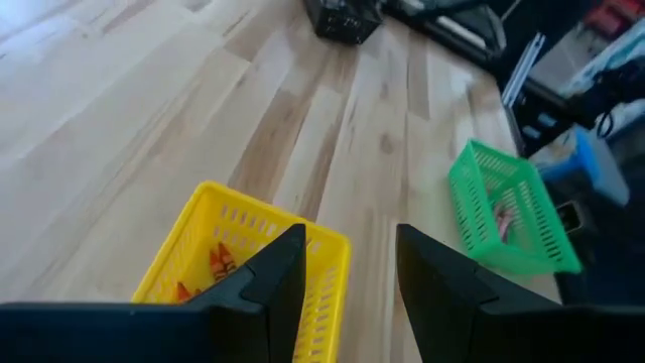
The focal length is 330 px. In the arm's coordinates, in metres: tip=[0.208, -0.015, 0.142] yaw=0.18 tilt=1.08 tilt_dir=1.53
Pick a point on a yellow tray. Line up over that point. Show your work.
Yellow tray: pixel (225, 217)
Going straight down, the gripper lands at: (252, 348)
Error right in the picture ~ -0.039 m
Error up in the picture ~ 0.077 m
Picture right, in the arm's axes = (cos(yaw), sin(yaw)) = (cos(0.18), sin(0.18)) = (0.984, 0.179)
Picture up, in the arm's axes = (-sin(yaw), cos(yaw)) = (-0.179, 0.984)
Move = error right * picture right + error up * picture up = -0.039 * (0.984, 0.179) + 0.077 * (-0.179, 0.984) = (-0.052, 0.069) m
Goal = tip + move = (0.208, -0.015) + (-0.052, 0.069) = (0.156, 0.054) m
Distance to move = sqrt((-0.052)**2 + 0.069**2) = 0.086 m
Already lined up (within 0.02 m)? 0.086 >= 0.02, so no
